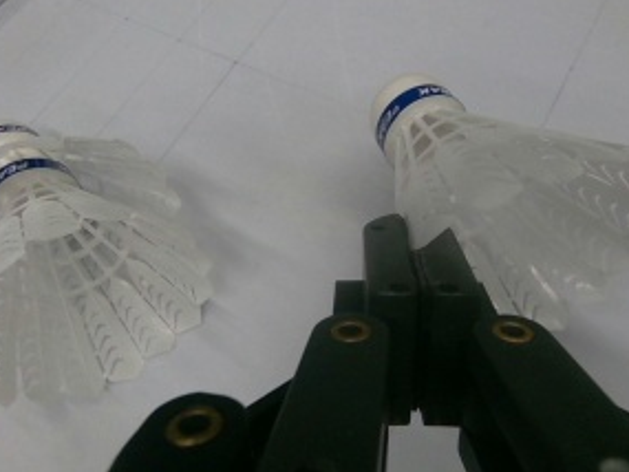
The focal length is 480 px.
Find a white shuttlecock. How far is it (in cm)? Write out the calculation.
Location: (69, 261)
Endpoints: (53, 135), (80, 394)
Span in pixels = √((80 - 53)² + (394 - 135)²) = 260 px
Physical span ≈ 8.7 cm
Distance from the camera = focal length × physical span / span in pixels = 480 × 8.7 / 260 = 16.1 cm
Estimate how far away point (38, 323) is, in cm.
15.7
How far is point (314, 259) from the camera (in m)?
0.159
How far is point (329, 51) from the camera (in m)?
0.193
